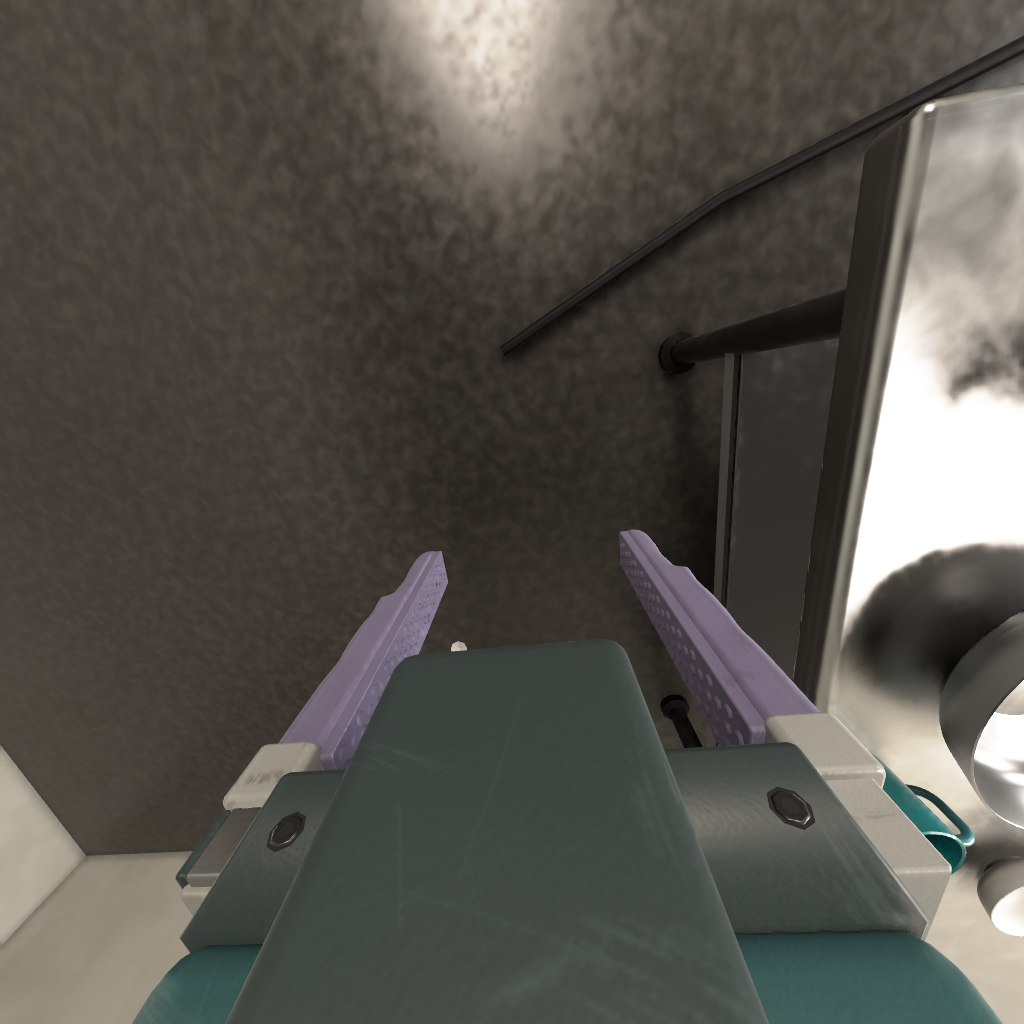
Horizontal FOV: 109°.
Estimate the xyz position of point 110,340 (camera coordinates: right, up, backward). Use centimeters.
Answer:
(-133.5, 57.0, -119.7)

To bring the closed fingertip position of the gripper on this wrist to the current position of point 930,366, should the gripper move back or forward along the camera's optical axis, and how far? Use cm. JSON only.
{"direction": "forward", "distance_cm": 17.7}

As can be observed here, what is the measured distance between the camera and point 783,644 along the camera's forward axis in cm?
104.1

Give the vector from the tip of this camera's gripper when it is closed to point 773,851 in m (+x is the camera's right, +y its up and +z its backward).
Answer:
(0.021, -0.018, 0.126)

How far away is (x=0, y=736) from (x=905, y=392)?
353.7 cm

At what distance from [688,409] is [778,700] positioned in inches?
51.31

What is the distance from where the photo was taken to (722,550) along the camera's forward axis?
0.97m

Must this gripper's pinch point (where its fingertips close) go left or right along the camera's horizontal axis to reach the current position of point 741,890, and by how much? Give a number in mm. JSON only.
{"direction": "right", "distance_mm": 16}

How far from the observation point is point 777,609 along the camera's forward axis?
3.300ft

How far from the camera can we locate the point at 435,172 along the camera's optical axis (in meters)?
1.02

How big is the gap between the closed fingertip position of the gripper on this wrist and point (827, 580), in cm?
46.8

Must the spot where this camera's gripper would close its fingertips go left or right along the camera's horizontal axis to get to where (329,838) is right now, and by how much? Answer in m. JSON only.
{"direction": "left", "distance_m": 0.024}

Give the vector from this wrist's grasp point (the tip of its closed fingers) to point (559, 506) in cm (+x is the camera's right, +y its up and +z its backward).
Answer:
(16.6, 4.1, -115.4)

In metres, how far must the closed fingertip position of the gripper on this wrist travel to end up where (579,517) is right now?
1.19

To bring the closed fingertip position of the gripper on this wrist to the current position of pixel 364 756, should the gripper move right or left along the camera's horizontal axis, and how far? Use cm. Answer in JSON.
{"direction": "left", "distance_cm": 2.3}

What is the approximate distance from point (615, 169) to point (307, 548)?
160.3cm

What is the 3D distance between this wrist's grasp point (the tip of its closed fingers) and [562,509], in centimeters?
117.1

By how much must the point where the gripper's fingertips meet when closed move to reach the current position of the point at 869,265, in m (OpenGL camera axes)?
(0.332, 0.256, -0.176)

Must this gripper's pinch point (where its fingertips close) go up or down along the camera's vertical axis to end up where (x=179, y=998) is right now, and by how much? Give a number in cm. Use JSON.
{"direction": "down", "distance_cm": 2.8}

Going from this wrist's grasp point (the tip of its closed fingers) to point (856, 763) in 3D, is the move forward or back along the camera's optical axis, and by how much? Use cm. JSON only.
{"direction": "back", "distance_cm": 11.0}
